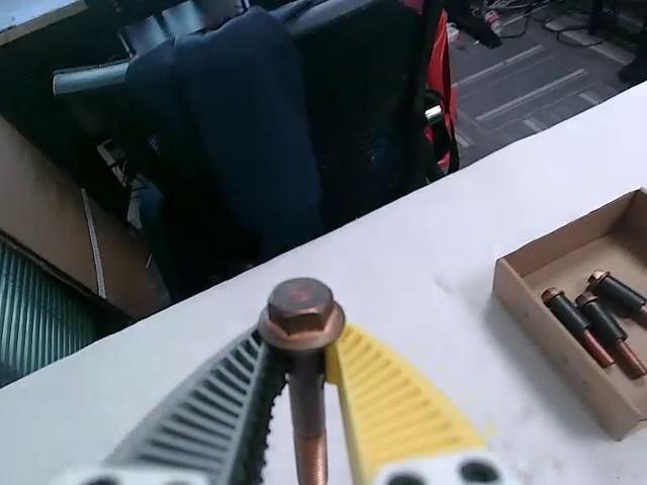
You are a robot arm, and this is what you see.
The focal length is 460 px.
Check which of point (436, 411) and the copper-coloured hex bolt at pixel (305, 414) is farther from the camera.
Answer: copper-coloured hex bolt at pixel (305, 414)
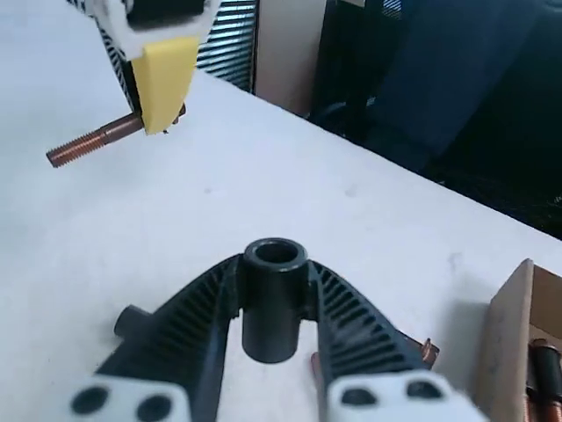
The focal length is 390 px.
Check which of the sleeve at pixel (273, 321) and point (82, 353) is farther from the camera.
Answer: point (82, 353)
